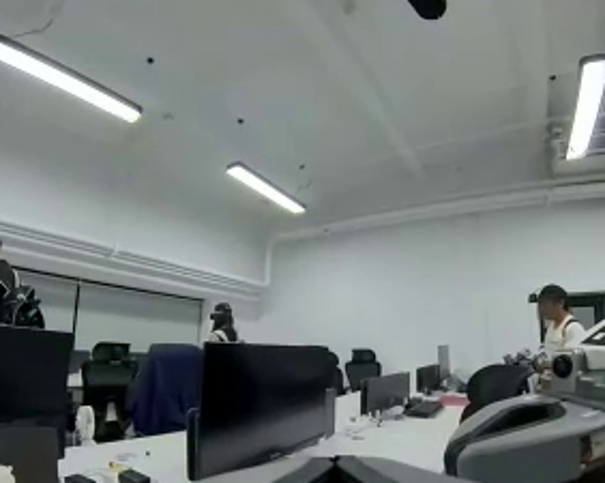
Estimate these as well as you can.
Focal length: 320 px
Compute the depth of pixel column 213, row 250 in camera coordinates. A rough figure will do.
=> 439 cm
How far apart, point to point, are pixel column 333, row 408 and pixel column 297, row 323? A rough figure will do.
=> 315 cm
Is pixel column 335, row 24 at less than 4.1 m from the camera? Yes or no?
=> yes
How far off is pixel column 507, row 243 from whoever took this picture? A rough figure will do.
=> 340 cm
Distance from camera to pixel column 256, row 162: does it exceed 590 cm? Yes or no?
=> no
